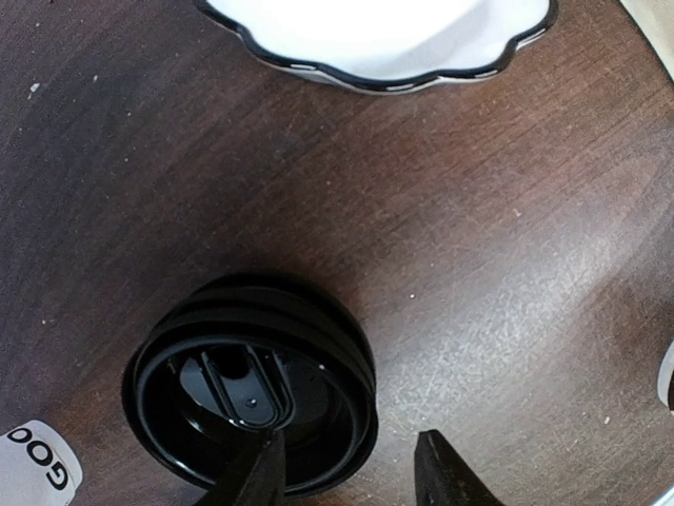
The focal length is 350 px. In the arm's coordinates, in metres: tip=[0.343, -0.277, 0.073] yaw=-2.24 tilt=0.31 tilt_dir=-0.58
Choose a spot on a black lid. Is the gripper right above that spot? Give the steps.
Black lid: pixel (260, 337)
Going straight down, the gripper lands at: (351, 420)
Offset right in the image ≈ -0.026 m
Offset up in the image ≈ 0.031 m
Image right, in the arm's axes = (cos(yaw), sin(yaw)) = (cos(-2.24), sin(-2.24)) = (-0.620, -0.784)
Image up, in the arm's axes = (-sin(yaw), cos(yaw)) = (0.784, -0.620)
Move = offset right × image right + offset up × image up = -0.026 × (-0.620, -0.784) + 0.031 × (0.784, -0.620) = (0.040, 0.001) m
Target = tip + move = (0.343, -0.277) + (0.040, 0.001) = (0.383, -0.276) m
Distance to move = √(0.040² + 0.001²) = 0.040 m
Lined up (within 0.02 m)? 0.040 ≥ 0.02, so no
